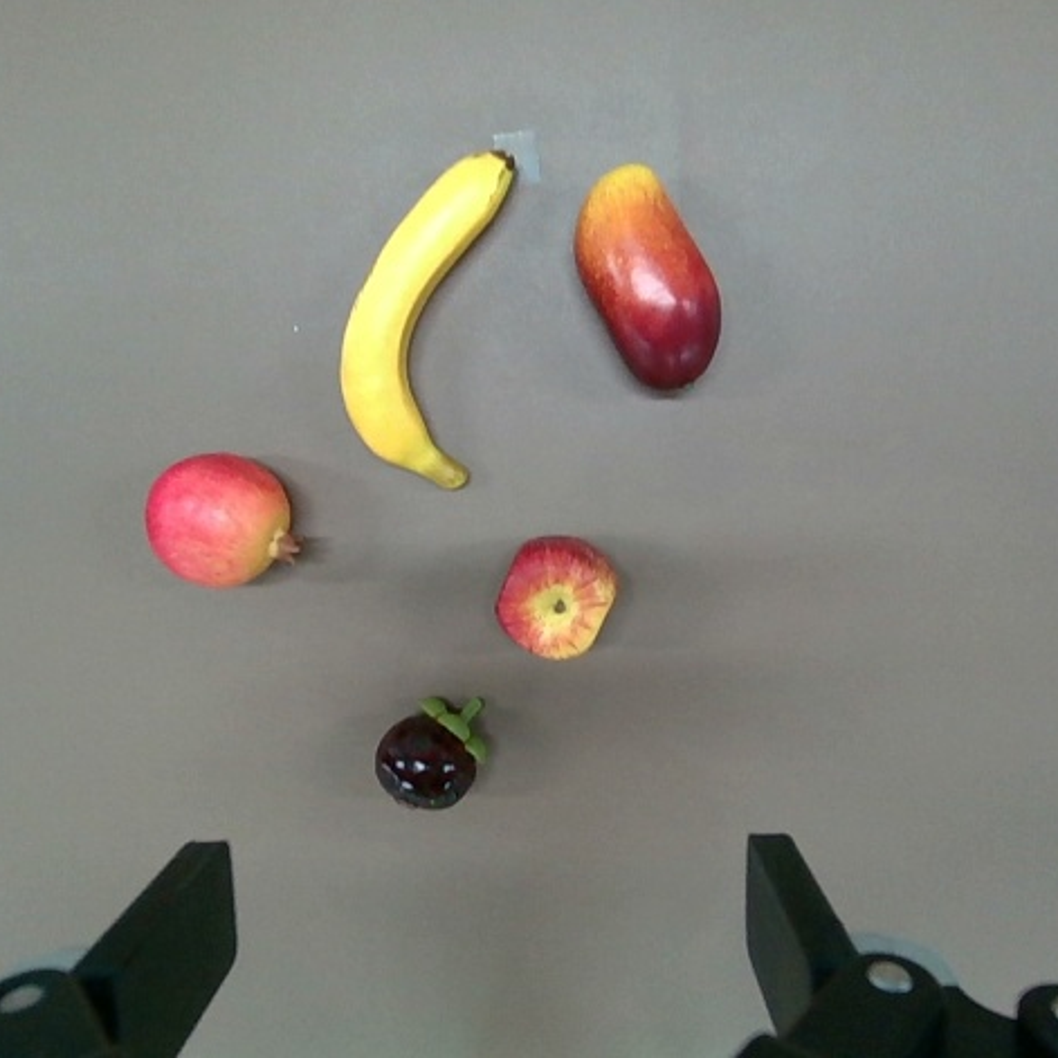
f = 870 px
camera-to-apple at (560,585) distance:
48.5 centimetres
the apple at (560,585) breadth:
6.0 centimetres
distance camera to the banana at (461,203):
46.6 centimetres
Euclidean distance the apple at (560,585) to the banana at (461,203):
21.4 centimetres
